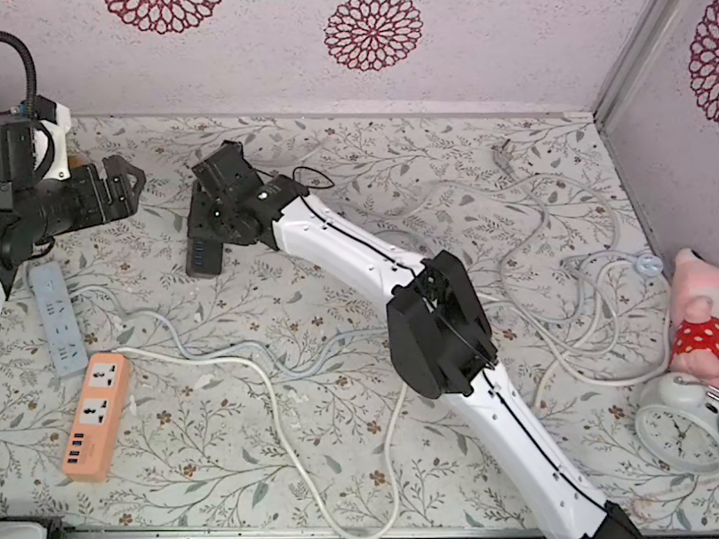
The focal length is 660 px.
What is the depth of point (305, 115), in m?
1.263
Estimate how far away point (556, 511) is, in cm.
65.6
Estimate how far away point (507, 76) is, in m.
1.224
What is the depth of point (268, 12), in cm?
111.7
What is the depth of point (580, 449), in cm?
86.1
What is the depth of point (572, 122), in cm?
124.6
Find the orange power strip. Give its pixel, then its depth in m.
(91, 444), 0.831 m
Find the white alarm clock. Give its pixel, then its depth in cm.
(686, 425), 78.7 cm
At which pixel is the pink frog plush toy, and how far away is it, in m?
(707, 299), 0.888 m
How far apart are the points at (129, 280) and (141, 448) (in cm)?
25.7
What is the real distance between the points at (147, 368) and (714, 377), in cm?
74.4
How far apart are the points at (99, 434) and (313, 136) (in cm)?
62.9
